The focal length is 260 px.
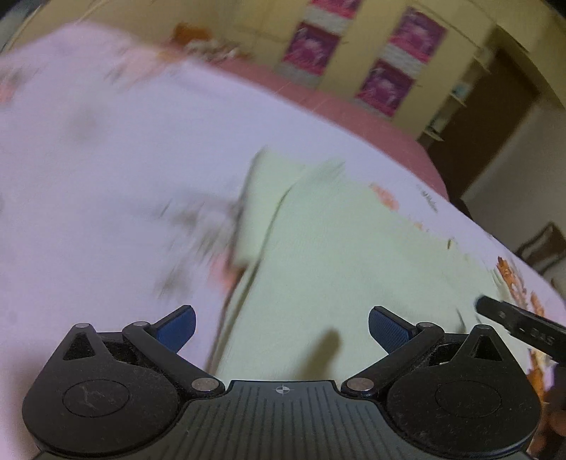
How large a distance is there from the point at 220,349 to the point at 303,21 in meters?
2.554

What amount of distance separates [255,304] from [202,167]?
0.474 ft

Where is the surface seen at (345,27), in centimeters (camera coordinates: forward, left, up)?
(166.6, -52.8, 188.0)

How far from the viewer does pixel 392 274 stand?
0.825ft

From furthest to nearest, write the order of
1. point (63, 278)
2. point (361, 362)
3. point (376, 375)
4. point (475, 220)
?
1. point (475, 220)
2. point (361, 362)
3. point (63, 278)
4. point (376, 375)

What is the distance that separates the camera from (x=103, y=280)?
14.0cm

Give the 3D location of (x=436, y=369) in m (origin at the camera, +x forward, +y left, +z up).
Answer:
(0.060, -0.044, -0.036)

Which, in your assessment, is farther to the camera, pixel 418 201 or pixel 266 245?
pixel 418 201

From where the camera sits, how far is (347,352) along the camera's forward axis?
17.8 cm

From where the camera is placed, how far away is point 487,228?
251.1 centimetres

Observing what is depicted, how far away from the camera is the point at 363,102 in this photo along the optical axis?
214.3cm

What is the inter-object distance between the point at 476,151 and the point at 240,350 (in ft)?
11.708

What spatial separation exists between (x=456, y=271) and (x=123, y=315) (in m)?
0.385

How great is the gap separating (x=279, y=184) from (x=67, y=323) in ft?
0.723

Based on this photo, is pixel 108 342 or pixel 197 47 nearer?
pixel 108 342

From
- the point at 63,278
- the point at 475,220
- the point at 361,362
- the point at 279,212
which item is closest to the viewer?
the point at 63,278

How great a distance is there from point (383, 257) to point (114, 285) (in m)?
0.243

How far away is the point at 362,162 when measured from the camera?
0.387 meters

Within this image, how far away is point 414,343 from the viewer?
0.081 m

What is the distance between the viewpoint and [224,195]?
9.03 inches

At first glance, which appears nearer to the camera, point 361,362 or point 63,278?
point 63,278

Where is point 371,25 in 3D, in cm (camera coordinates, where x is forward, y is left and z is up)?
(159.6, -75.1, 188.7)

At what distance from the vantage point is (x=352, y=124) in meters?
1.358
